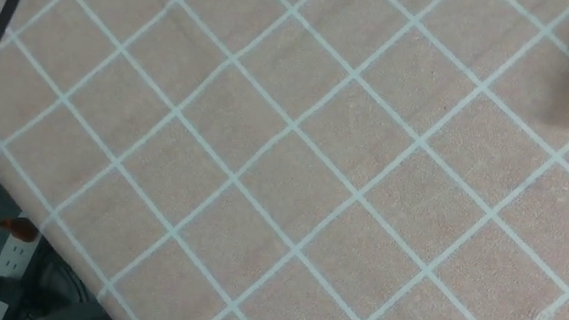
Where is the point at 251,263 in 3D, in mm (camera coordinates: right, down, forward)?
(-16, 51, 374)

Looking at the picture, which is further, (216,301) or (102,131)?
(102,131)

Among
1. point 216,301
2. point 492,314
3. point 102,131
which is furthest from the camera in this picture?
point 102,131

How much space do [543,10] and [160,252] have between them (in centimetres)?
22.4

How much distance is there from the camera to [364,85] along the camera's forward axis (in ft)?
1.27

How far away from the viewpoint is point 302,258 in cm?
36.9

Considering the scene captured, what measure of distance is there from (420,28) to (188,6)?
126 millimetres

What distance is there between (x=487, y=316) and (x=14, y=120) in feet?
0.88

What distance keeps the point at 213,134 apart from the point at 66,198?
84 millimetres

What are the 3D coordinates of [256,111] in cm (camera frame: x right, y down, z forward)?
(-1.4, -2.5, 39.7)

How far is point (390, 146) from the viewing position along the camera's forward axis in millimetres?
377

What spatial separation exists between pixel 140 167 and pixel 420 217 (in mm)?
146

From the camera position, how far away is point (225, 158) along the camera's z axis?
393mm

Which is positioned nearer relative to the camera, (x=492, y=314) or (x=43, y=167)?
(x=492, y=314)

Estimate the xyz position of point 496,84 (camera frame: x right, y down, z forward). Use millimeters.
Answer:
(103, -37, 374)

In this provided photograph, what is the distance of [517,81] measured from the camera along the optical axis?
37.2 centimetres

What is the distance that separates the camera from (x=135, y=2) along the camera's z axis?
0.43m

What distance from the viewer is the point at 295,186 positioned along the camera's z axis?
1.247 feet

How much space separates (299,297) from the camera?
14.33 inches

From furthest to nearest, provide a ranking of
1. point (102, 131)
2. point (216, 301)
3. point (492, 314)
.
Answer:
point (102, 131) → point (216, 301) → point (492, 314)

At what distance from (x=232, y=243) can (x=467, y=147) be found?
124 mm

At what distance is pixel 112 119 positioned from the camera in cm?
41.3

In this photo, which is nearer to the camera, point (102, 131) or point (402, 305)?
point (402, 305)
